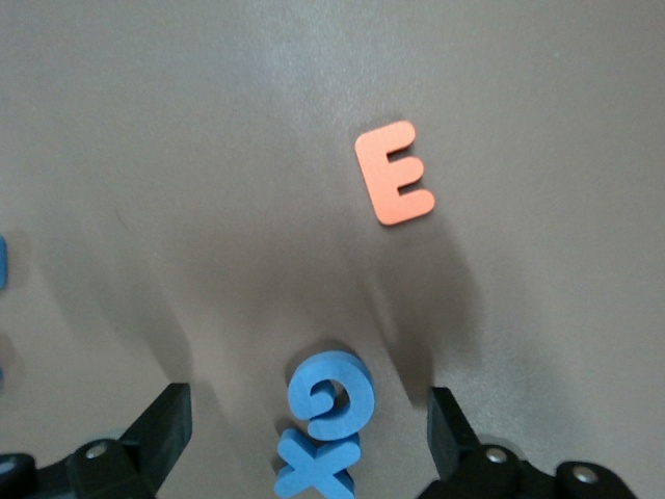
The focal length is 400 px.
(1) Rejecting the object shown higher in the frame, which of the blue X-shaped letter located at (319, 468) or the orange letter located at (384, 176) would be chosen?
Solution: the blue X-shaped letter
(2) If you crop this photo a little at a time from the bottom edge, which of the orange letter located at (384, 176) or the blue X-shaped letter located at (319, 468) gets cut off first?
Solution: the blue X-shaped letter
